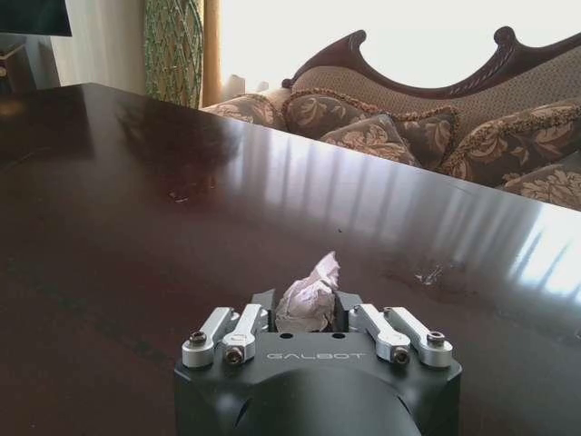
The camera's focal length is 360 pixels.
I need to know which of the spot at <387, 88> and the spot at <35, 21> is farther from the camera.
the spot at <35, 21>
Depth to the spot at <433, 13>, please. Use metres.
1.4 metres
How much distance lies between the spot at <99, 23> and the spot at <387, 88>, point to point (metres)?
1.9 metres
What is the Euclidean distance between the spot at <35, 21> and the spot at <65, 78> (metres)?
0.4 metres
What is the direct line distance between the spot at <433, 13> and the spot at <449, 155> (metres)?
0.6 metres
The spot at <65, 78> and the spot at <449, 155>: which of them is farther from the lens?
the spot at <65, 78>
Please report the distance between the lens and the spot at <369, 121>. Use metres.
1.4 metres
